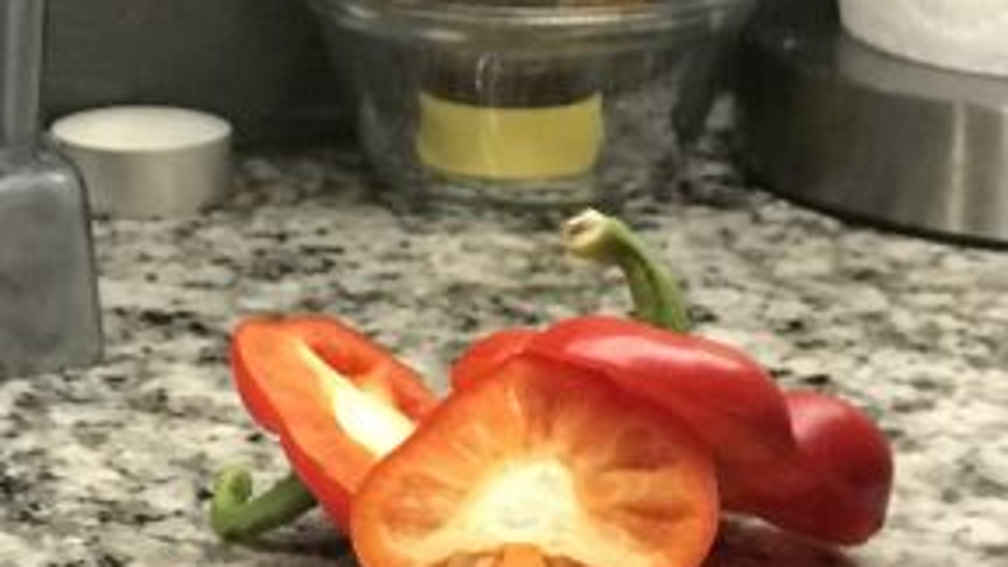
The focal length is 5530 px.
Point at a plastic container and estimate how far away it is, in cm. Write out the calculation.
Pixel: (533, 82)
Endpoints: (348, 92), (722, 68)
Size in the image = √((722 - 348)² + (92 - 68)²) = 375 px
Real size ≈ 8.2 cm
Depth = focal length × real size / size in the image = 5530 × 8.2 / 375 = 120.9 cm
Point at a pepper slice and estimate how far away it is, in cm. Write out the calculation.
Pixel: (726, 418)
Endpoints: (498, 330), (890, 495)
Size in the image = √((890 - 498)² + (495 - 330)²) = 425 px
Real size ≈ 7.3 cm
Depth = focal length × real size / size in the image = 5530 × 7.3 / 425 = 95.0 cm
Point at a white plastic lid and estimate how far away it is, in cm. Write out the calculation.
Pixel: (148, 159)
Endpoints: (50, 138), (229, 169)
Size in the image = √((229 - 50)² + (169 - 138)²) = 182 px
Real size ≈ 4.0 cm
Depth = focal length × real size / size in the image = 5530 × 4.0 / 182 = 121.5 cm
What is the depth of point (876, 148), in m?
1.203
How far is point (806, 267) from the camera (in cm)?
117.8
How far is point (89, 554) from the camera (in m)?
0.980
